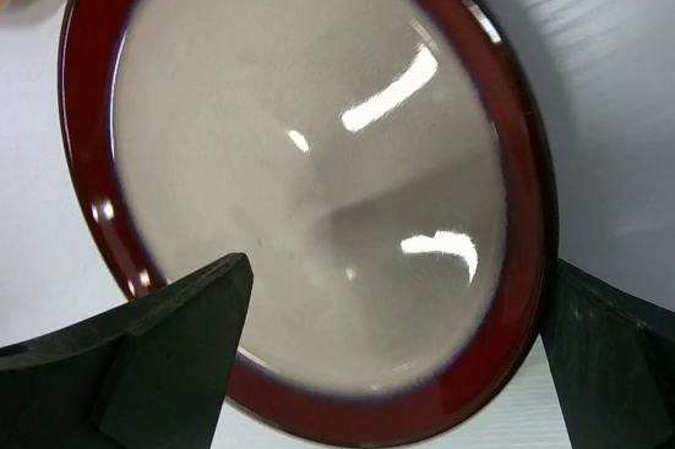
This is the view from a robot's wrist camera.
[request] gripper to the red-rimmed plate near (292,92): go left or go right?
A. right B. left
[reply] B
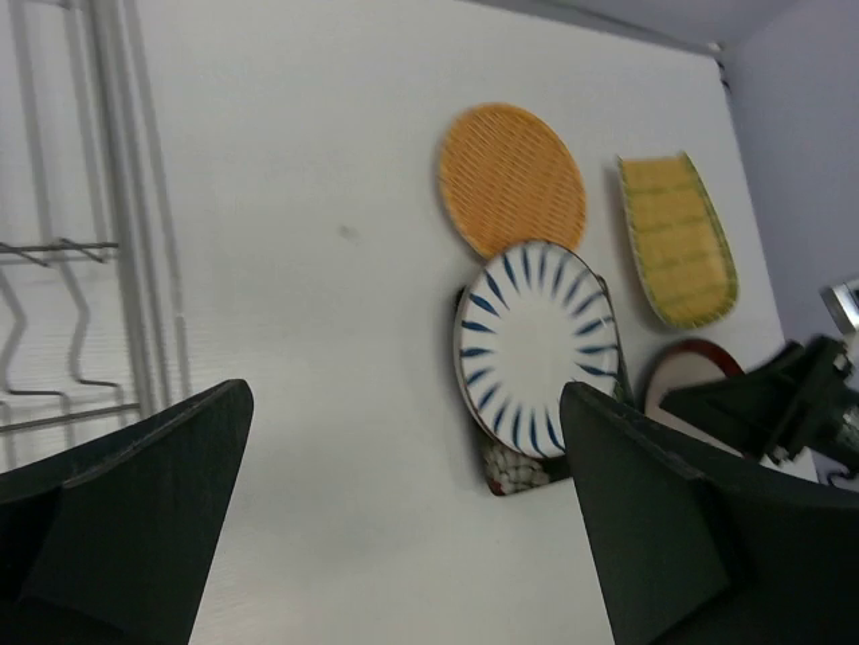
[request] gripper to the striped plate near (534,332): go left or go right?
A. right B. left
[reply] A
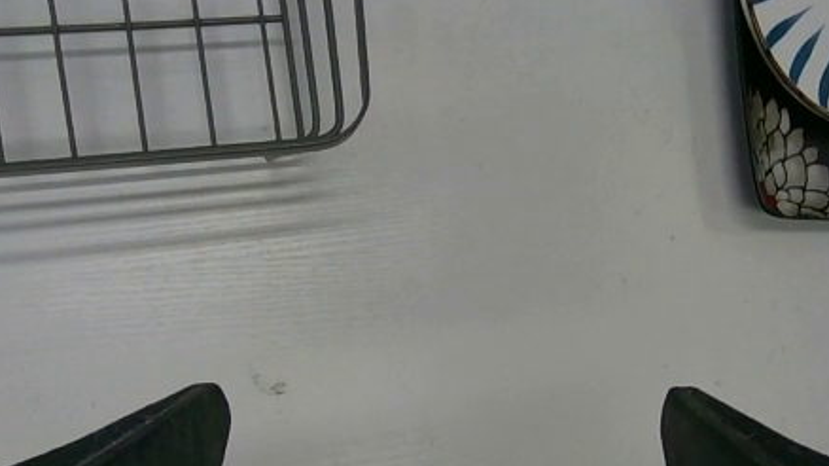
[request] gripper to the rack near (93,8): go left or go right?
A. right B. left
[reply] B
